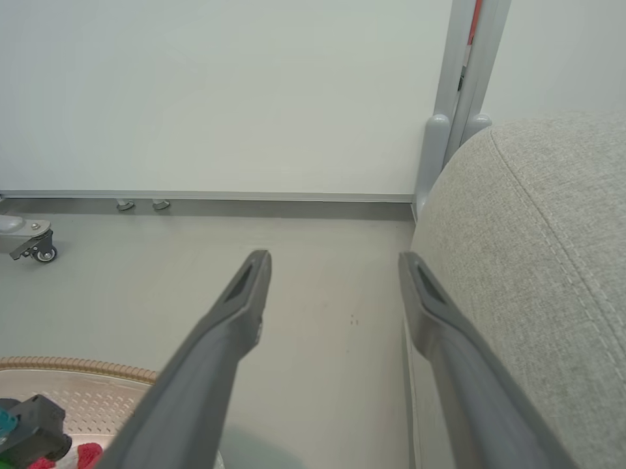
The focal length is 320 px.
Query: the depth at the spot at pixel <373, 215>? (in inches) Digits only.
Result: 27.3
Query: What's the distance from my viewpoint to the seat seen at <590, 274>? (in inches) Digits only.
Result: 5.4
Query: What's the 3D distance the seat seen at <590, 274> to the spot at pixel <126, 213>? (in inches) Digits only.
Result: 33.1
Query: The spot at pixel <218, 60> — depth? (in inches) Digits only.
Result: 19.6
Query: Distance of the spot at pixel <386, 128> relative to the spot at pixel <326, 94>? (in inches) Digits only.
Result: 4.6
